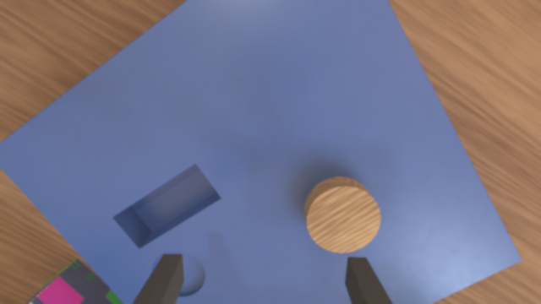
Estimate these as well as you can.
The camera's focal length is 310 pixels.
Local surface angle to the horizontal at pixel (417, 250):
0 deg
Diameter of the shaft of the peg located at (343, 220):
0.035 meters
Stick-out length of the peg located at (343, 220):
0.013 meters
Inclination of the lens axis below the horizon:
75 deg
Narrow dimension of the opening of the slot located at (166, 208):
0.023 meters
